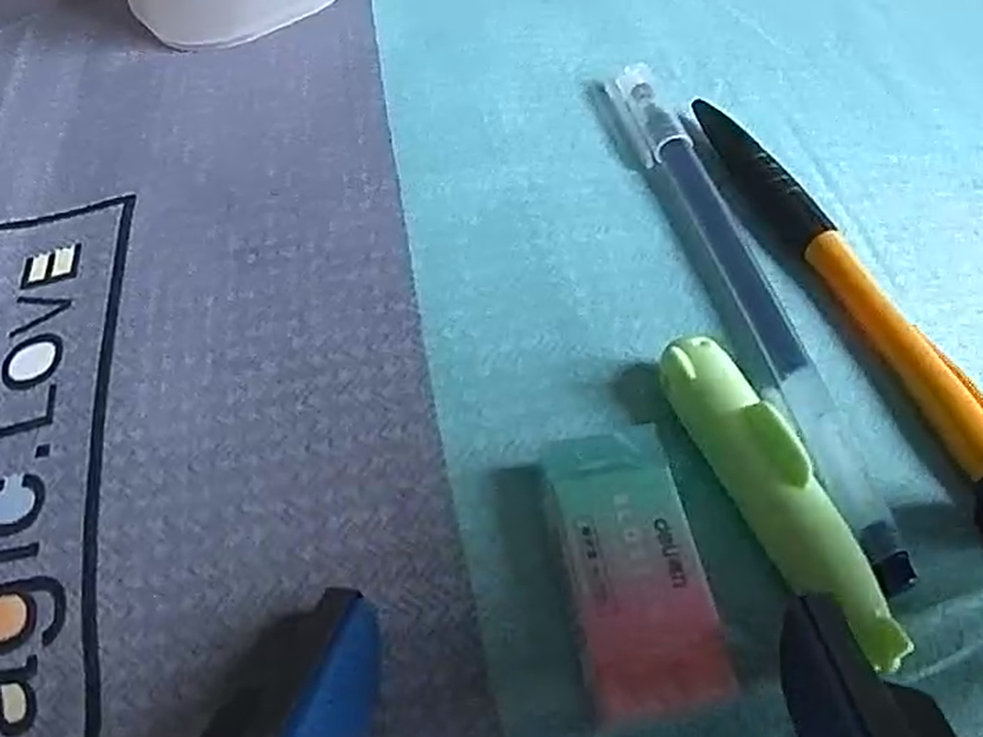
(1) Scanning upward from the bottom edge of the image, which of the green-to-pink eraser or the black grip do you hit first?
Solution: the green-to-pink eraser
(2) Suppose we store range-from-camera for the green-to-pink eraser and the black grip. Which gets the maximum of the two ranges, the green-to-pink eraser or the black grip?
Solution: the black grip
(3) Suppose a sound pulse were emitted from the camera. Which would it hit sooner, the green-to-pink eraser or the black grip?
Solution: the green-to-pink eraser
